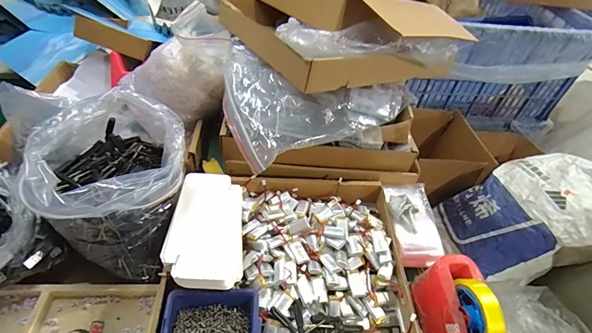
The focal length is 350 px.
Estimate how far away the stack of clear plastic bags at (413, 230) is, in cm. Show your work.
Edges: (403, 185), (426, 267)
True span ≈ 15.7 cm
Span in pixels = √((426 − 403)² + (267 − 185)²) = 85 px
Depth = focal length × true span / span in pixels = 350 × 15.7 / 85 = 64.6 cm
